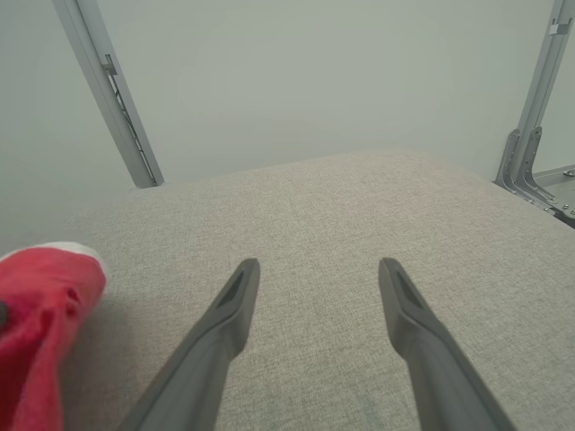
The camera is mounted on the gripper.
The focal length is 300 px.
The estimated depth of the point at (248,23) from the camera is 60 centimeters.
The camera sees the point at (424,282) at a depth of 19 centimeters.
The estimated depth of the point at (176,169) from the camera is 72 centimeters.
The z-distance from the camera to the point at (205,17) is 59 centimeters.
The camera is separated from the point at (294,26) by 61 centimeters.
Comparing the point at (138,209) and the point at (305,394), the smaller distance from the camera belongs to the point at (305,394).
